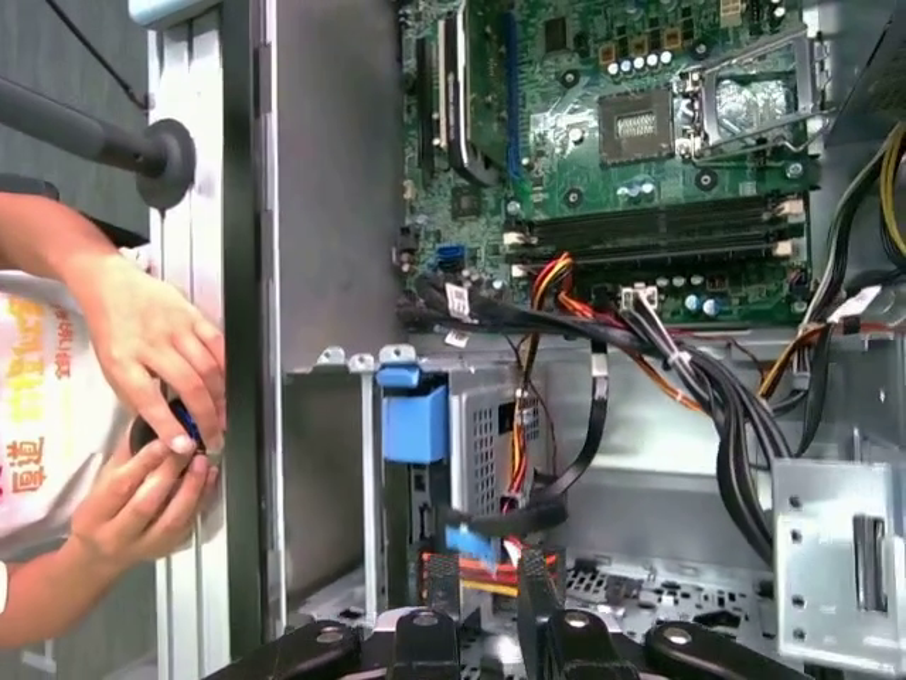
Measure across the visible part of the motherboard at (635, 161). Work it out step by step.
Real span ≈ 24.8 cm
Endpoints: (405, 156), (814, 165)
Apparent span = √((814 − 405)² + (165 − 156)²) = 409 px
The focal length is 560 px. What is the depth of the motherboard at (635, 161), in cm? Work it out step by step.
Depth = focal length × real span / apparent span = 560 × 24.8 / 409 = 34.0 cm
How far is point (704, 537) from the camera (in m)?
0.327
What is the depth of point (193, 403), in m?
0.451
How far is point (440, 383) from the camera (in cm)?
24.4
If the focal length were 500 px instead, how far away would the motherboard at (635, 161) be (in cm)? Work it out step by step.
Depth = focal length × real span / apparent span = 500 × 24.8 / 409 = 30.3 cm
